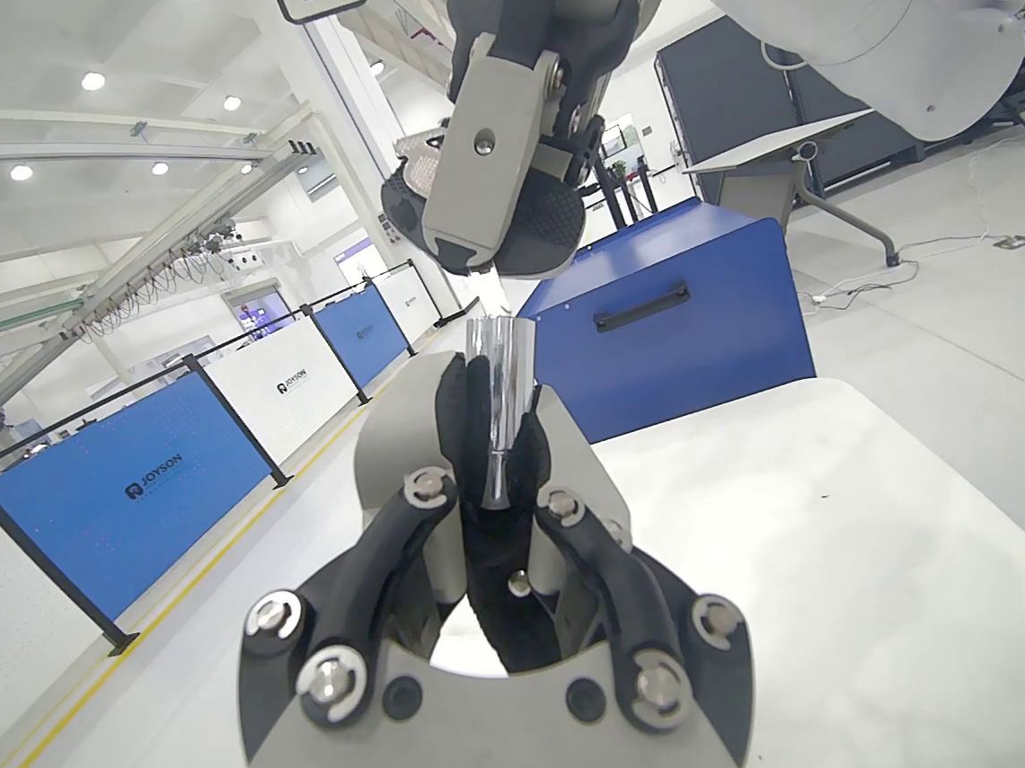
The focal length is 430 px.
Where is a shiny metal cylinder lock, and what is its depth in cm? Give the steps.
Location: (503, 356)
Opposite edges: (499, 315), (499, 508)
Span in the image = 508 - 315 = 193 px
Real span ≈ 5.1 cm
Depth = focal length * real span / span in the image = 430 * 5.1 / 193 = 11.4 cm
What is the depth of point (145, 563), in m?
2.479
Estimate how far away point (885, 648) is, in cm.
27.1
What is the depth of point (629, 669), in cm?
6.0
